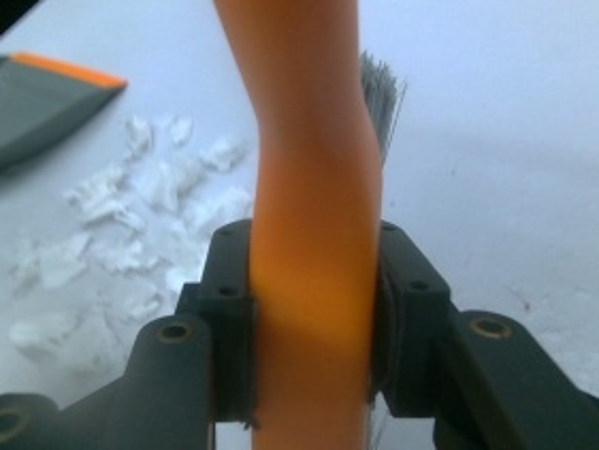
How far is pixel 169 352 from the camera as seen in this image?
0.207 feet

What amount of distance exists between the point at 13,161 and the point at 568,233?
373mm

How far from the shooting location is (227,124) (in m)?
0.318

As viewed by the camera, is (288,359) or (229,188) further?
(229,188)

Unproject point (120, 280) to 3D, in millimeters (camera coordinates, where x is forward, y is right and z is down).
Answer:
(266, -106, 33)

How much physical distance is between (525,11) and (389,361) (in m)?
0.303

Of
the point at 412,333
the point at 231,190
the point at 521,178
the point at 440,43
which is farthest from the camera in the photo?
the point at 440,43

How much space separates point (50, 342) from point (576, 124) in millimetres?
310

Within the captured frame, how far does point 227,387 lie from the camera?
0.076 meters

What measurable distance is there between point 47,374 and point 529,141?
287 millimetres

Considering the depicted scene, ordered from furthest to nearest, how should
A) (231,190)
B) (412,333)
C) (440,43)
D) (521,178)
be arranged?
(440,43), (231,190), (521,178), (412,333)

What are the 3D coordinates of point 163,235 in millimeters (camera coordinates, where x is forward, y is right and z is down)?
(275, -83, 6)

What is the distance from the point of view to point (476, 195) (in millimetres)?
242

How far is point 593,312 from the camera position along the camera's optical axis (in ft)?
0.656

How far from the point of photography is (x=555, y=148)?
0.809 ft

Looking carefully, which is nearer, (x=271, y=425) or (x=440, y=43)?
(x=271, y=425)

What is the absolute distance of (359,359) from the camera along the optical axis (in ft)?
0.271

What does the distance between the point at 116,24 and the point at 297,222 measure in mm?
443

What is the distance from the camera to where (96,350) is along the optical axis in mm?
244

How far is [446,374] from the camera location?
0.072 metres

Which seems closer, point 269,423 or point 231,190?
point 269,423

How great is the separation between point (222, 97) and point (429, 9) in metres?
0.156

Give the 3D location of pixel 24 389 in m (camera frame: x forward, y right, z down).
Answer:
(0.241, -0.151, 0.090)
